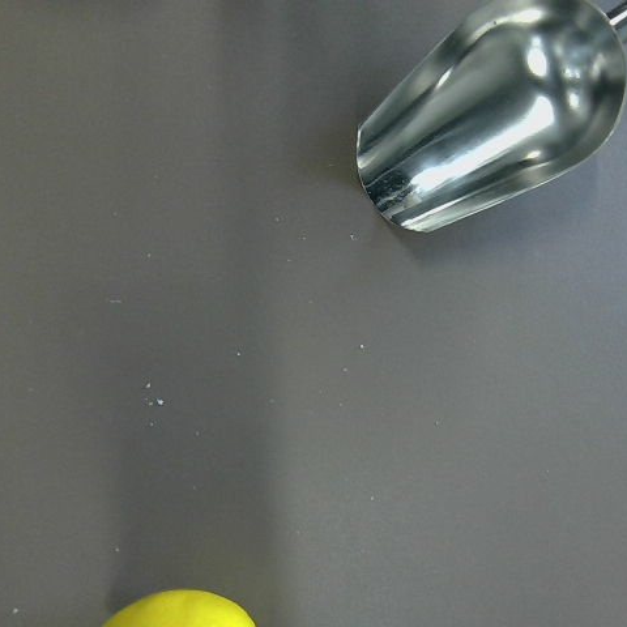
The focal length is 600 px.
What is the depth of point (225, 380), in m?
0.34
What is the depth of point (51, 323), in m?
0.34
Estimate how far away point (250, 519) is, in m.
0.34
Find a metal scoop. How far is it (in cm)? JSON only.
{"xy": [497, 118], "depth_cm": 32.5}
